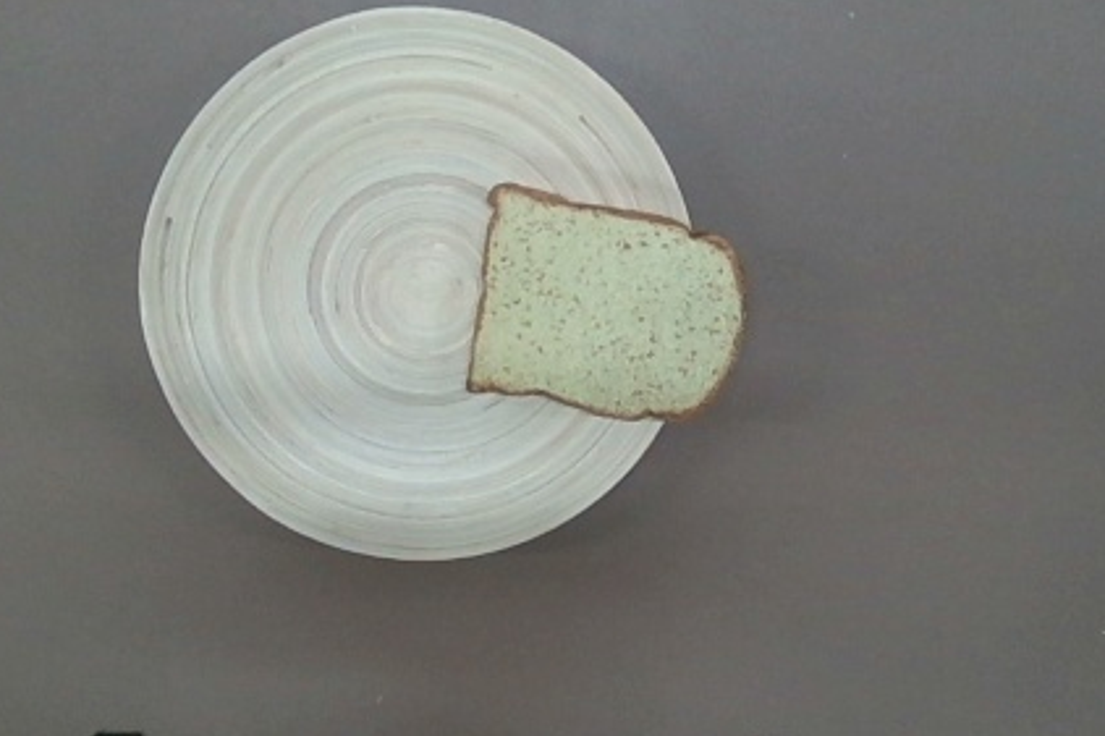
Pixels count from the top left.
<question>The plate seen at (312, 244): which way does the bread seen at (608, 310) have to move to get there, right or left?</question>
<answer>left</answer>
<question>Is the bread broader than 7 cm? Return a boolean.</question>
<answer>true</answer>
